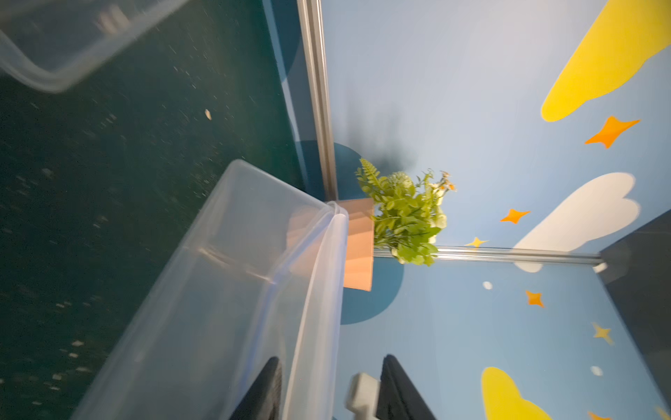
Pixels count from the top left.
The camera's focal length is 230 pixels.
Depth of pixel (x=363, y=261) from the viewer? Round it. 17 in
What's the distance to pixel (x=402, y=111) from the camera position? Round it. 17 in
What's the z-distance of pixel (x=482, y=389) from the camera? Round it. 23 in
What's the depth to pixel (x=324, y=84)? Round it. 15 in
